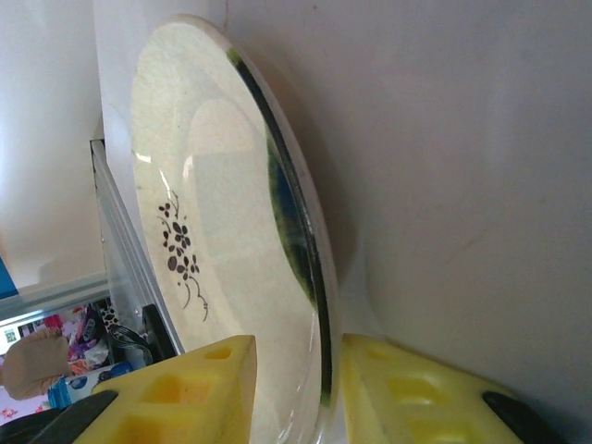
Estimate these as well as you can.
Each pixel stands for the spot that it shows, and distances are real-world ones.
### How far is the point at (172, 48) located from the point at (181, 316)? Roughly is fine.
13 centimetres

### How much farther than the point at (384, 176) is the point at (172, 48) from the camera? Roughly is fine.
4 centimetres

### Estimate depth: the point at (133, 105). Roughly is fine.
15 centimetres

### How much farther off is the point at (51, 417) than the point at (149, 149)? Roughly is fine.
9 centimetres

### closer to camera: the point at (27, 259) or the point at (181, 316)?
the point at (181, 316)

